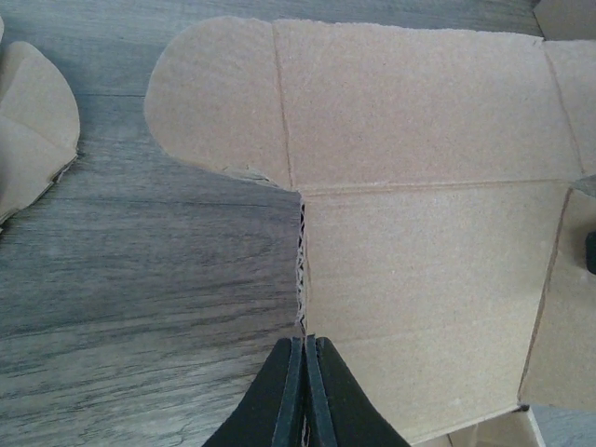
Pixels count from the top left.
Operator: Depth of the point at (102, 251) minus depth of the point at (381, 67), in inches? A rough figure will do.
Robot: 3
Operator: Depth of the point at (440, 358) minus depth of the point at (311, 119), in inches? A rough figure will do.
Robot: 1
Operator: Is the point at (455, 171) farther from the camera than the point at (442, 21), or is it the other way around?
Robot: point at (442, 21)
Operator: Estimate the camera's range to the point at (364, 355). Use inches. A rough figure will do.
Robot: 5
